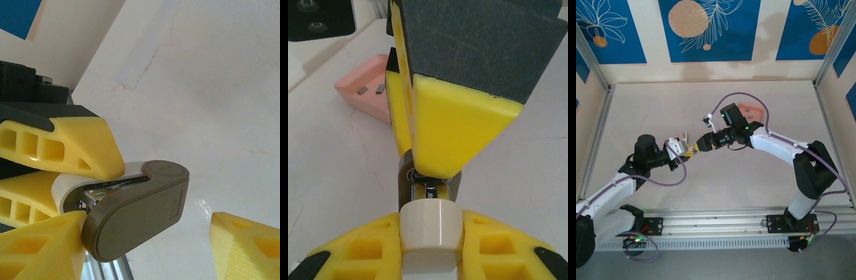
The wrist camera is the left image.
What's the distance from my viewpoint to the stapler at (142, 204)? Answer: 9.5 cm
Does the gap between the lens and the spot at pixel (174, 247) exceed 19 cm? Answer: yep
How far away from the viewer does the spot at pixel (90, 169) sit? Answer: 10.5 cm
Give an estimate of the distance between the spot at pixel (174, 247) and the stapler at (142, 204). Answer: 20.2 cm
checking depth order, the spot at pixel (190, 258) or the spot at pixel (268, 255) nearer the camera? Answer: the spot at pixel (268, 255)
